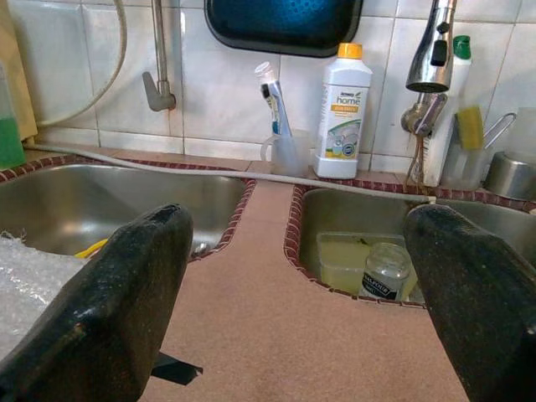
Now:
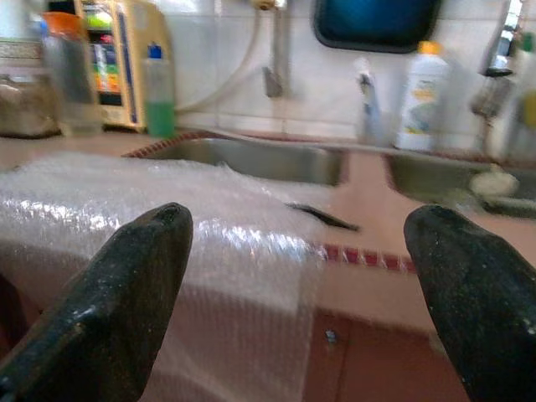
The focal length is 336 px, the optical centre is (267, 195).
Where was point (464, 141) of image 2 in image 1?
[397, 164]
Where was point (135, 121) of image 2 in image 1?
out of view
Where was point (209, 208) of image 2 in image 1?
out of view
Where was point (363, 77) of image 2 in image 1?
[265, 88]
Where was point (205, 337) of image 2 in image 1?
out of view
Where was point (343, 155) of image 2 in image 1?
[247, 189]
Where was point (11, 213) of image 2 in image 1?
out of view
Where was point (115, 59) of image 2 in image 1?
out of view
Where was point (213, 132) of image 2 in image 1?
[87, 156]
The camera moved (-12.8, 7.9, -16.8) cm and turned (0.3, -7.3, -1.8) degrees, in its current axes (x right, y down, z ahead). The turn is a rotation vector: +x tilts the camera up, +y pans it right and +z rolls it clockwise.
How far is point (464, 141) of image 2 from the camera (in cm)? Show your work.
In image 1: (397, 164)
Lens distortion: small
Corrected for the turn = (397, 164) rotated by (-0.3, 7.3, 1.8) degrees = (450, 169)
Shift in y = 169 - 141 = 28 px
Pixels from centre = 169 - 195 = -26 px
Depth = (focal length · move down - pixels from centre · move ahead) / shift = (336 · 7.9 - (-26) · (-16.8)) / 28 = (2654.4 - 436.8) / 28 = 2217.6 / 28 = 79.2 cm
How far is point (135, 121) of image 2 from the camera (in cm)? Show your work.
In image 1: out of view, so can't triangulate
Estimated depth ≈ 79.3 cm
